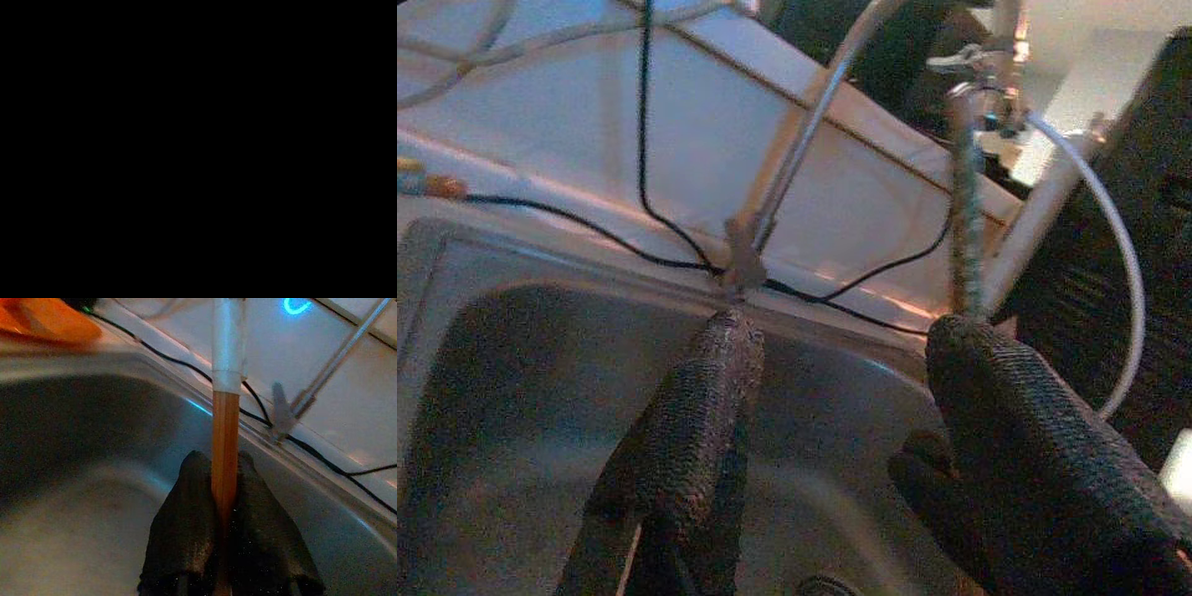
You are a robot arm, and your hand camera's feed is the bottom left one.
* **the chopstick at (225, 410) vs the spot at pixel (92, 378) closest:** the chopstick at (225, 410)
* **depth margin the spot at pixel (369, 332) over the spot at pixel (64, 560):** 6cm
* **the spot at pixel (271, 333) depth estimate:** 39cm
* **the spot at pixel (363, 559) vs the spot at pixel (220, 426) farther:** the spot at pixel (363, 559)
* **the spot at pixel (32, 344) range from camera:** 25cm
